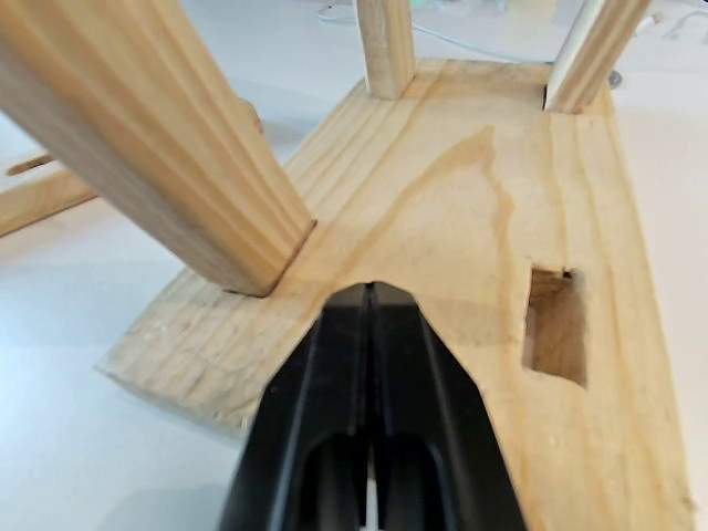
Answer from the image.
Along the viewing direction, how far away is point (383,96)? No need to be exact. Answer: 189 mm
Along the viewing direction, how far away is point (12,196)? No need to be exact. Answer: 172 mm
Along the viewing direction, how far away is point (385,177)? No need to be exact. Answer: 144 mm
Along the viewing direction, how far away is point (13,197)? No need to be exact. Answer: 173 mm
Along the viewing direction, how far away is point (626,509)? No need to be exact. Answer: 70 mm
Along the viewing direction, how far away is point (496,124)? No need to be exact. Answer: 160 mm
